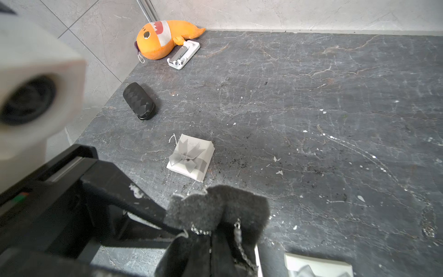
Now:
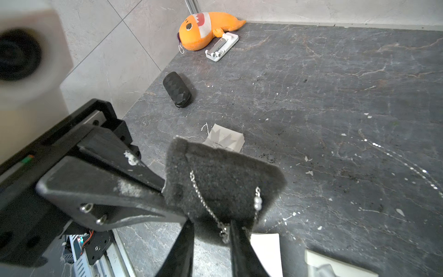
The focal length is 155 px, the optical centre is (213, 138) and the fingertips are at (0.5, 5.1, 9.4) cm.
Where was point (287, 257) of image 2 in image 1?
[268, 266]
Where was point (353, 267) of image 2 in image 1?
[329, 263]
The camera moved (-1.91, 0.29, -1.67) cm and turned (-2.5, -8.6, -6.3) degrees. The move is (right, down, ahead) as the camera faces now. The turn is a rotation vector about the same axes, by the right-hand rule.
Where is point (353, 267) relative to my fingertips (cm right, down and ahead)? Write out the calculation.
In image 1: (329, 263)
Lens distortion: small
Corrected for the turn = (329, 263) rotated by (2.5, 8.6, 6.3) degrees = (348, 281)
Parallax in y = 281 - 267 = 14 px
Pixels from centre = 281 - 138 = 143 px
Depth = (focal length * move down - pixels from centre * move ahead) / parallax = (155 * 0.29 - 143 * (-1.67)) / 14 = (44.95 - (-238.81)) / 14 = 283.76 / 14 = 20.3 cm
Right of the camera ≈ 18.4 cm
Down from the camera ≈ 15.8 cm
From the fingertips = (right, down, depth) - fingertips = (18.4, 15.8, 20.3) - (0.5, 5.1, 9.4) = (17.9, 10.7, 10.9) cm
Between the fingers? no
